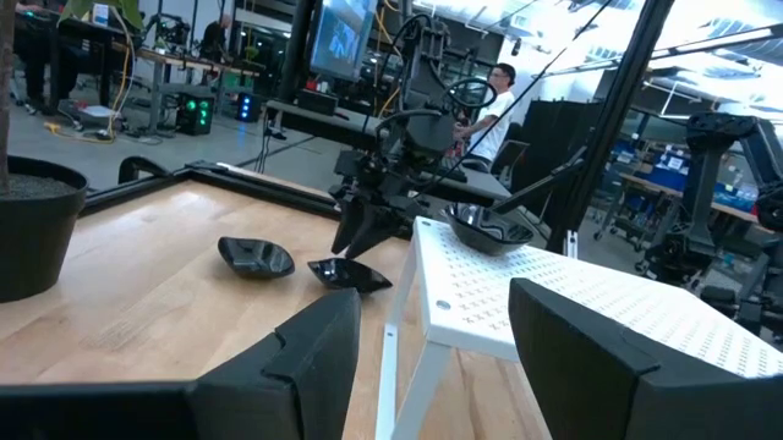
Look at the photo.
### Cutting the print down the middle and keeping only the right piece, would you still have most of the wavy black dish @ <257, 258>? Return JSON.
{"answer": "no"}

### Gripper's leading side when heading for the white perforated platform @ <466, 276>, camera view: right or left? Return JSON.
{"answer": "right"}

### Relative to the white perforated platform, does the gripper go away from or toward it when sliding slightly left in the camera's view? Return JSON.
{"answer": "away from"}

